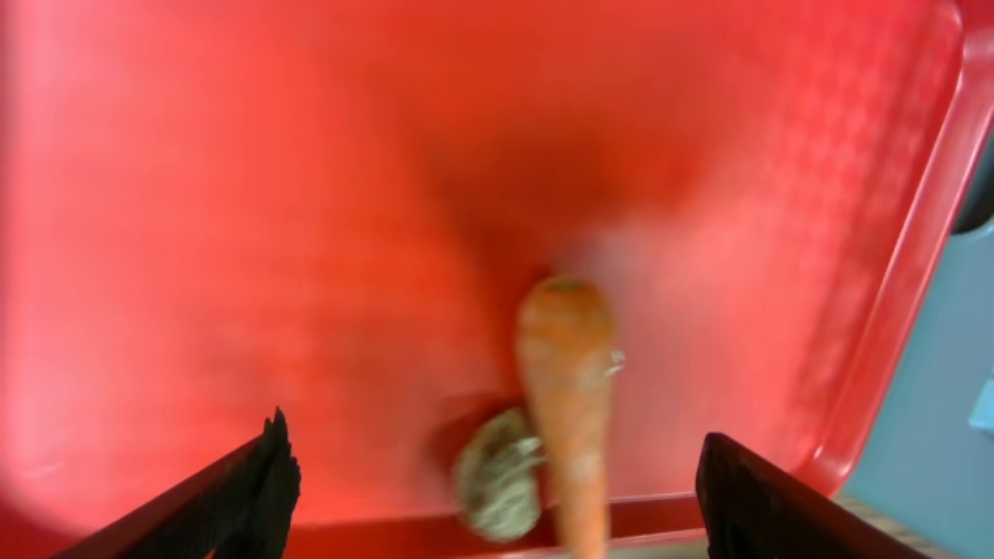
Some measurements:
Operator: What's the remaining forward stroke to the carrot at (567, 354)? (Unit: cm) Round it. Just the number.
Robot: 7
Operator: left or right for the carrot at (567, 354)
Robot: right
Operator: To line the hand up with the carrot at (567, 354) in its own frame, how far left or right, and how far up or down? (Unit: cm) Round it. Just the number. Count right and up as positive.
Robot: (2, -3)
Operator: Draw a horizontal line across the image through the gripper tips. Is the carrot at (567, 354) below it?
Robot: no
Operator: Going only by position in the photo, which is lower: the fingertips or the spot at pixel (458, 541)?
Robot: the spot at pixel (458, 541)
